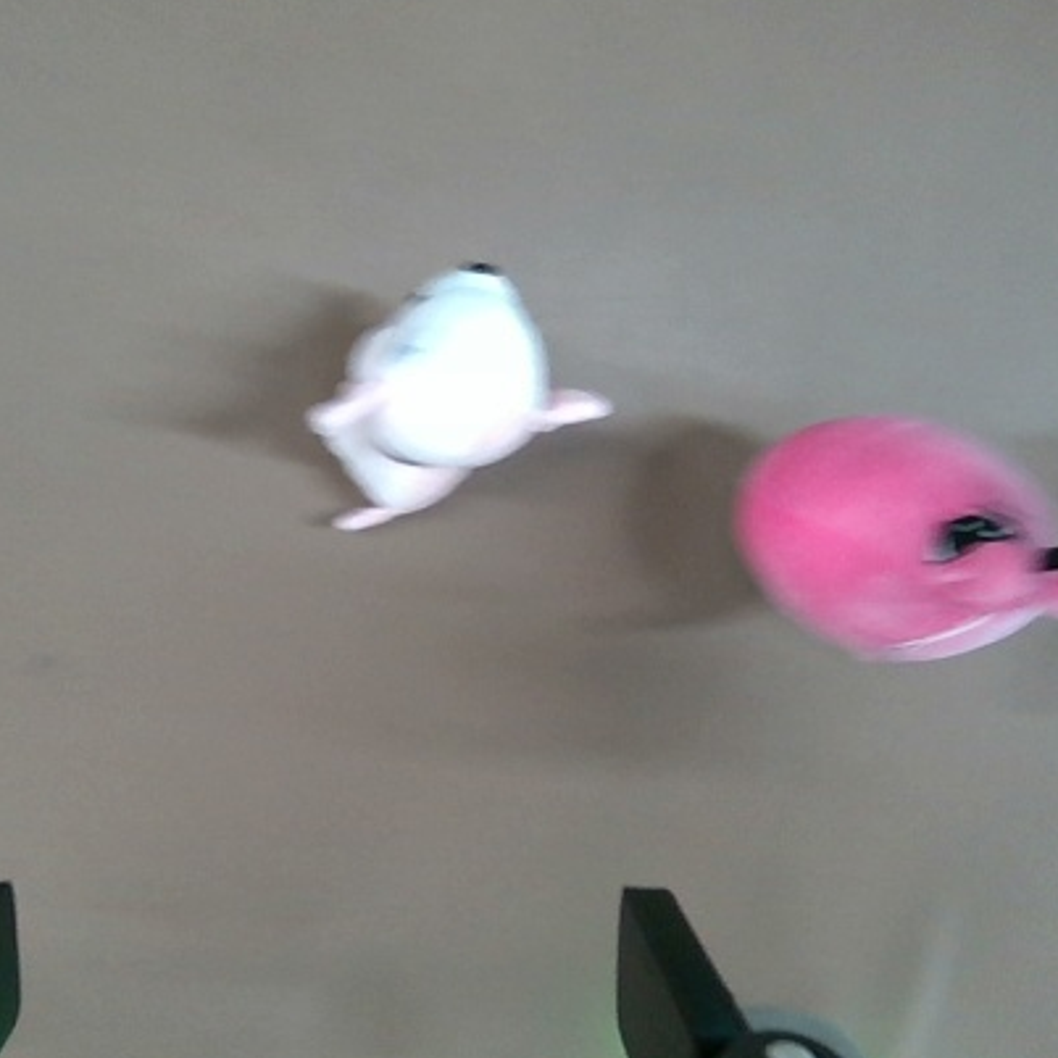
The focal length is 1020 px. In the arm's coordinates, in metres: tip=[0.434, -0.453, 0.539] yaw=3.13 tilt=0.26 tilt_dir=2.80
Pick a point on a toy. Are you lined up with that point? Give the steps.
Toy: pixel (446, 393)
Spot straight below the gripper: (170, 524)
Gap right in the picture: about 0.143 m
Gap up in the picture: about 0.085 m
Picture right, in the arm's axes = (cos(yaw), sin(yaw)) = (cos(3.13), sin(3.13)) = (-1.000, 0.012)
Picture up, in the arm's axes = (-sin(yaw), cos(yaw)) = (-0.012, -1.000)
Move = gap right * picture right + gap up * picture up = 0.143 * (-1.000, 0.012) + 0.085 * (-0.012, -1.000) = (-0.144, -0.083) m
Goal = tip + move = (0.434, -0.453) + (-0.144, -0.083) = (0.290, -0.536) m
Distance to move = sqrt((-0.144)^2 + (-0.083)^2) = 0.166 m
Lined up (within 0.02 m)? 0.166 >= 0.02, so no
